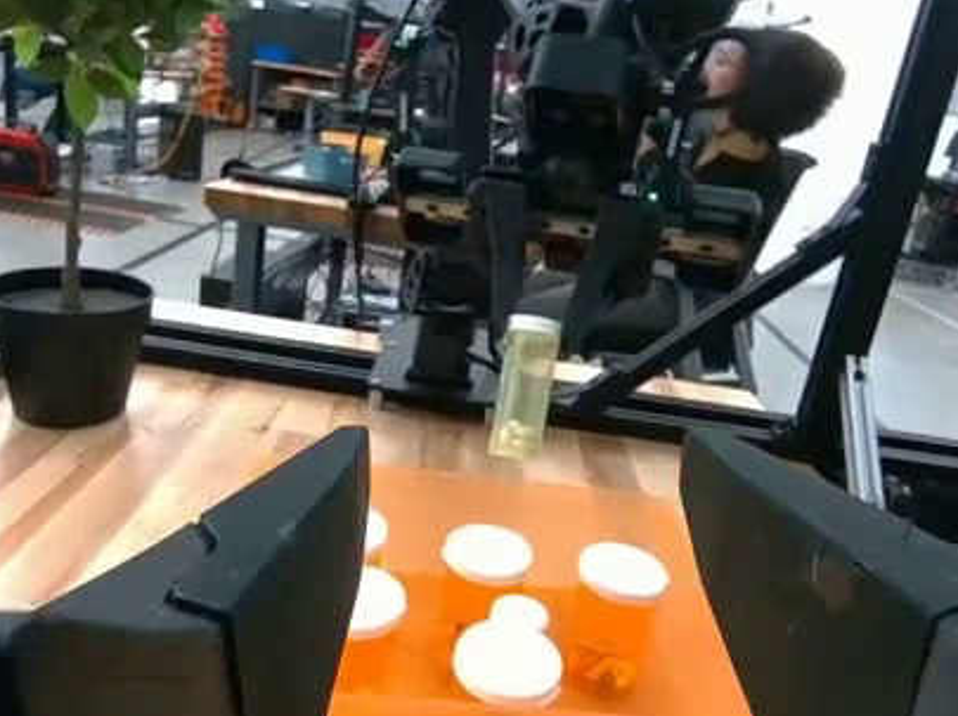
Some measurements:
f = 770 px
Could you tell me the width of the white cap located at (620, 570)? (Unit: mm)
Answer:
~46 mm.
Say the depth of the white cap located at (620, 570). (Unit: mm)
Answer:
~397 mm.
